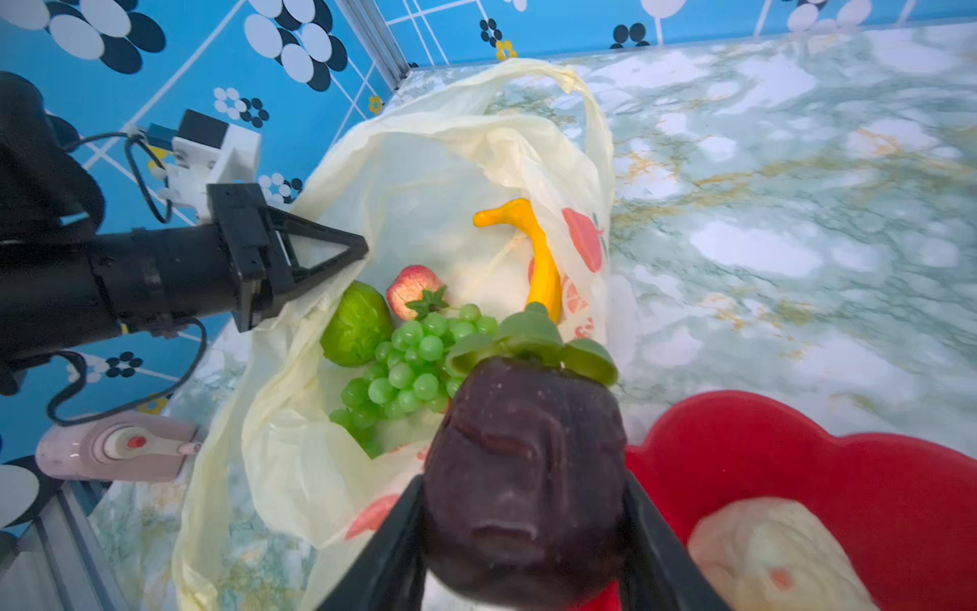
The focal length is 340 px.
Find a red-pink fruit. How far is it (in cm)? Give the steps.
Location: (415, 278)
Endpoints: (393, 312), (429, 269)
Apparent size = sqrt((429 - 393)^2 + (312 - 269)^2) = 56 px
Actual size: about 4.9 cm
Depth = focal length * actual size / apparent size = 340 * 4.9 / 56 = 29.8 cm
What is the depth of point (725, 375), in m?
0.235
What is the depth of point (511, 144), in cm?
24.2
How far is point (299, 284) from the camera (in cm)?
24.4
